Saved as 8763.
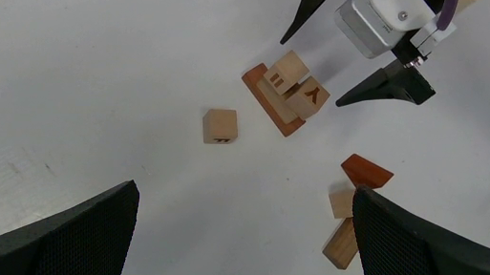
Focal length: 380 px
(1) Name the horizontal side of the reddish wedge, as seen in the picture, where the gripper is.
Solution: left
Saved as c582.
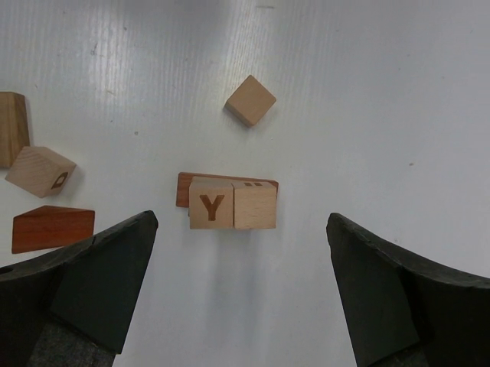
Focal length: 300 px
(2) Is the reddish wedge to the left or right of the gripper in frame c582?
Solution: left
